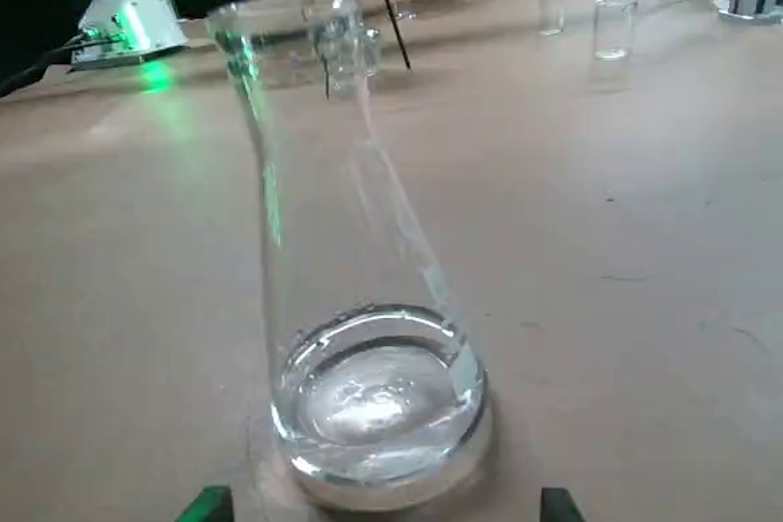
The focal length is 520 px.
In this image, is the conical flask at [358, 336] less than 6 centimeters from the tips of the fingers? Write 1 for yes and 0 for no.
0
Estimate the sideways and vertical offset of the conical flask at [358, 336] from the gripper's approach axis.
2.0 centimeters left; 3.3 centimeters up
